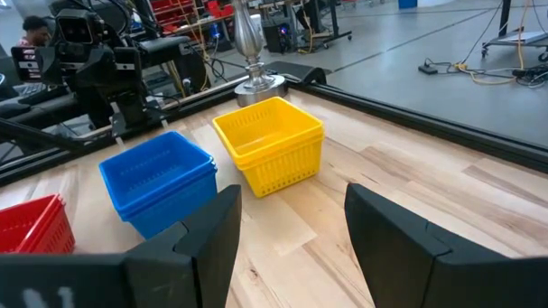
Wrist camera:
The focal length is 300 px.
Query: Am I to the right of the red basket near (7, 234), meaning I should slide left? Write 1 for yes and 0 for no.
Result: 1
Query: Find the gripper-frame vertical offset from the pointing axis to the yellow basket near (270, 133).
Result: down 4 in
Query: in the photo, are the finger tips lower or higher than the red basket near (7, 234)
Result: higher
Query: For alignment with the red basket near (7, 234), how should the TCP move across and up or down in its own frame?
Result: left 13 in / down 7 in
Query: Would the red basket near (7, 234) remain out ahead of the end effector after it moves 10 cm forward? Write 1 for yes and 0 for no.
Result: 1
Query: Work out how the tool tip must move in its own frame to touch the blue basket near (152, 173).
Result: left 7 in / down 6 in / forward 12 in
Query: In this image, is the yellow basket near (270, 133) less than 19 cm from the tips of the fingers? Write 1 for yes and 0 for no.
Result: 0
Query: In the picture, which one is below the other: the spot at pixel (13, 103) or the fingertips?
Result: the fingertips
